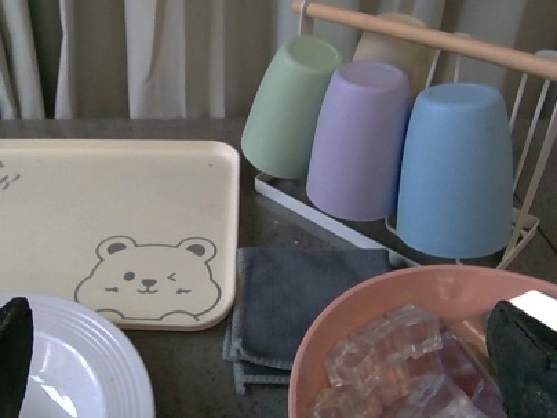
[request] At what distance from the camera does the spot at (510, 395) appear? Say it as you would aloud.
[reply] Ten centimetres
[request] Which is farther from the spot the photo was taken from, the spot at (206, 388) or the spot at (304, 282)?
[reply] The spot at (304, 282)
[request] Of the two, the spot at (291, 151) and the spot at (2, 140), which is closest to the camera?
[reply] The spot at (291, 151)
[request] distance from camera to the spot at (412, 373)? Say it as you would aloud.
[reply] Thirty-one centimetres
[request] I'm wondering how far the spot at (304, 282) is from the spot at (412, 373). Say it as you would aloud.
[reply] Thirteen centimetres
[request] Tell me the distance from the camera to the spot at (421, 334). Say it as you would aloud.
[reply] Thirty-one centimetres
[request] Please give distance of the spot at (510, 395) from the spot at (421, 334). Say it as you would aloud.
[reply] Twenty-two centimetres
